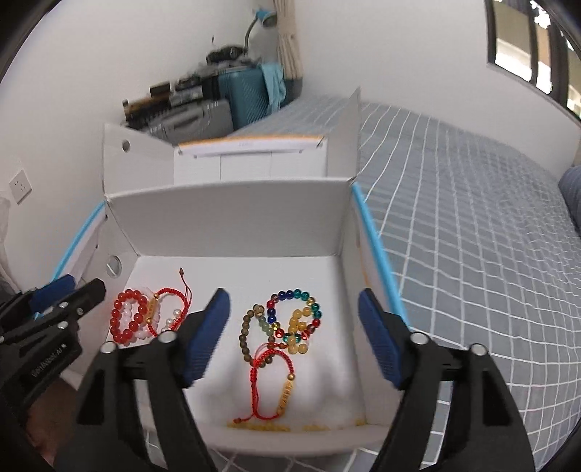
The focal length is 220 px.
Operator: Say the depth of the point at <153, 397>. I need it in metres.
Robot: In camera coordinates, the point at <153, 397> has a depth of 0.042 metres.
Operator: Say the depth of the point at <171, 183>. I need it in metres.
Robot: In camera coordinates, the point at <171, 183> has a depth of 0.435 metres.
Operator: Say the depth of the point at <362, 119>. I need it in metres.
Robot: In camera coordinates, the point at <362, 119> has a depth of 0.814 metres.
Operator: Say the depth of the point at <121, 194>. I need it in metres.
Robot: In camera coordinates, the point at <121, 194> has a depth of 0.227 metres.
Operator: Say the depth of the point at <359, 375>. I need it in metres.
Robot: In camera coordinates, the point at <359, 375> has a depth of 0.190 metres.
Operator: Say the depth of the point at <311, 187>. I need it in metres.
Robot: In camera coordinates, the point at <311, 187> has a depth of 0.236 metres.
